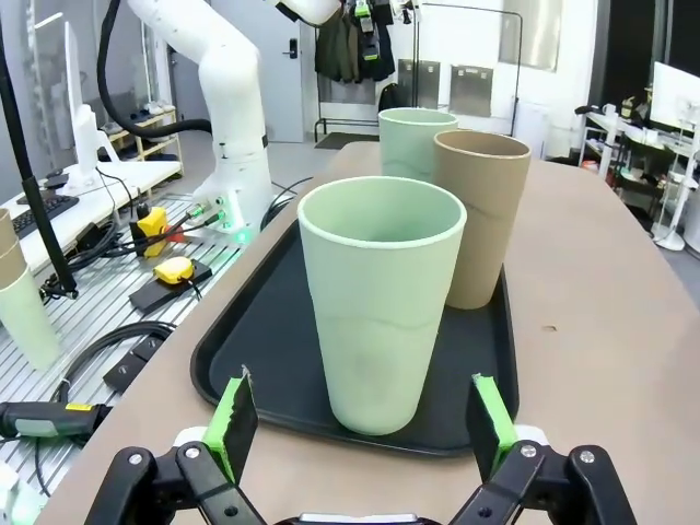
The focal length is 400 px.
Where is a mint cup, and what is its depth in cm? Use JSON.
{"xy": [389, 300], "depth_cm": 18.4}
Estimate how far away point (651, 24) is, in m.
2.632
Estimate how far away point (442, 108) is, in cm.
374.3
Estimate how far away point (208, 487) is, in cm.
8.0
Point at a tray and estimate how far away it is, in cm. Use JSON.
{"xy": [264, 330], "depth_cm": 35.5}
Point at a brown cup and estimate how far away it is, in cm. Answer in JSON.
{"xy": [479, 166], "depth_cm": 28.5}
